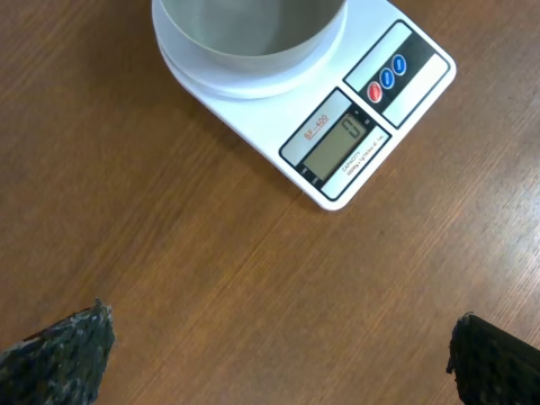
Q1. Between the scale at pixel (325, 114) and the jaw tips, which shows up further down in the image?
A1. The jaw tips.

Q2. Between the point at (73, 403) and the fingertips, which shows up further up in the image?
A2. The fingertips.

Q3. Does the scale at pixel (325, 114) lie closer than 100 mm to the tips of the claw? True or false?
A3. False.

